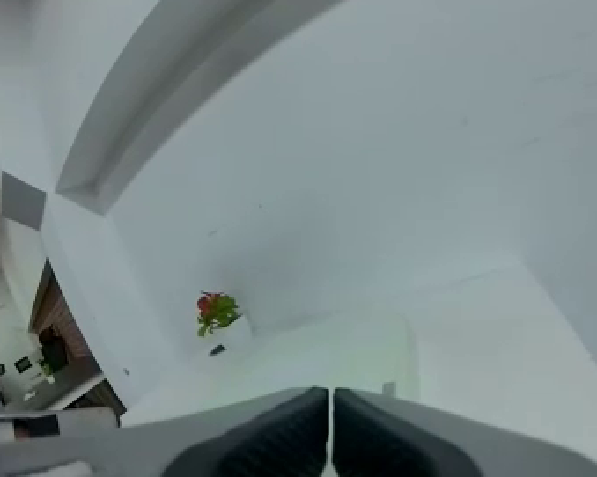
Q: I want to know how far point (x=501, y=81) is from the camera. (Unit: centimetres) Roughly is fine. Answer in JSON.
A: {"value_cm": 33}
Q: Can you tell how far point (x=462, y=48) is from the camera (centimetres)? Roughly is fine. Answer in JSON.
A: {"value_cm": 35}
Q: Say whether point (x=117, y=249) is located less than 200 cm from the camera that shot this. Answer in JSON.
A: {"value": true}
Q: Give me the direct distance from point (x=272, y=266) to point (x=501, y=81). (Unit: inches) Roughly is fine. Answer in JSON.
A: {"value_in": 23}
